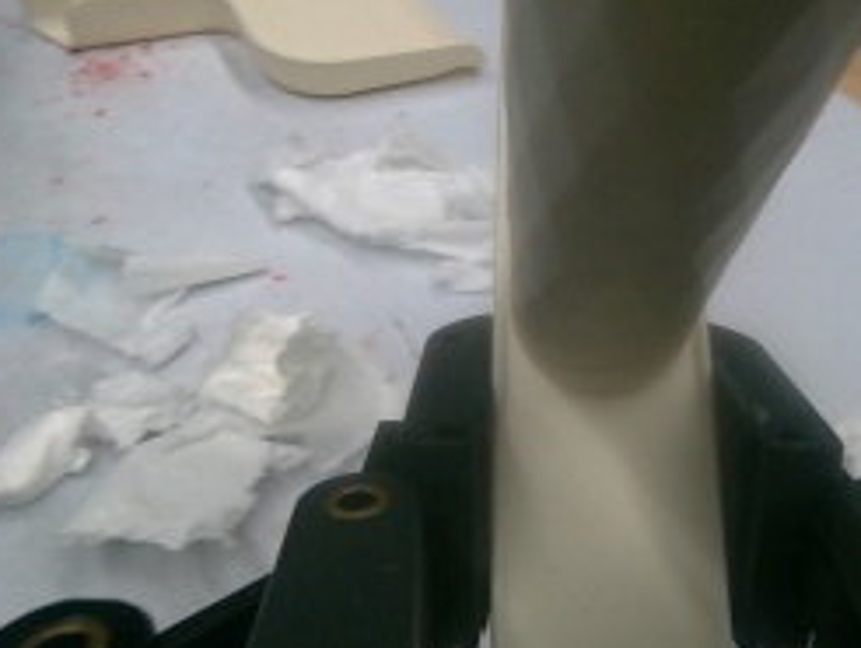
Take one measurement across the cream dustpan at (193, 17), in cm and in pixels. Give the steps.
Physical span ≈ 18.7 cm
Edge pixels: (33, 17), (439, 17)
Span in pixels = 439 - 33 = 406 px
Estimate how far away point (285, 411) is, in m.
0.215
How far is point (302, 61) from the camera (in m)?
0.324
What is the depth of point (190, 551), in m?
0.202
